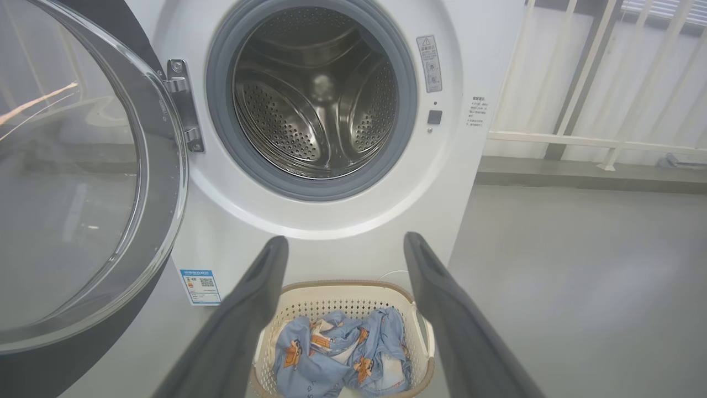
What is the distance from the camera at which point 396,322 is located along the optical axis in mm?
542

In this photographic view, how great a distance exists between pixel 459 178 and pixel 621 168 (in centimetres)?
167.8

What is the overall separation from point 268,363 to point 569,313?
746 mm

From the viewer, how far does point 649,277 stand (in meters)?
0.822

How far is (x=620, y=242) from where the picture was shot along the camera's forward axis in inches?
38.52

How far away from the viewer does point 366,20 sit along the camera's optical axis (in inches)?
14.69

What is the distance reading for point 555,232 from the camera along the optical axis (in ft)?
3.363

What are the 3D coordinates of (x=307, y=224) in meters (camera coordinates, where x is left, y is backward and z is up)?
(0.092, -0.540, -0.020)

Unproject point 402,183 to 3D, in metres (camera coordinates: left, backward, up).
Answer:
(-0.092, -0.508, 0.056)

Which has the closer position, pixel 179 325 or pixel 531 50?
pixel 179 325

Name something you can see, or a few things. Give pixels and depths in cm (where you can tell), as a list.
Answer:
- washing machine door (83, 183)
- slanted warning sticker (431, 63): 41.0 cm
- small dark square button (434, 116): 45.2 cm

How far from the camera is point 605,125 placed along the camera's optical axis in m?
1.410

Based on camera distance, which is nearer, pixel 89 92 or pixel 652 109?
pixel 89 92

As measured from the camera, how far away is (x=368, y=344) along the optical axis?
49.3 centimetres

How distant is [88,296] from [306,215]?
33.3cm

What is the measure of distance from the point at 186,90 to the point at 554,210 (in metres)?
1.385

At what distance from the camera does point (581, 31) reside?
3.913 ft

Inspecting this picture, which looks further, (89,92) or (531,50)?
(531,50)
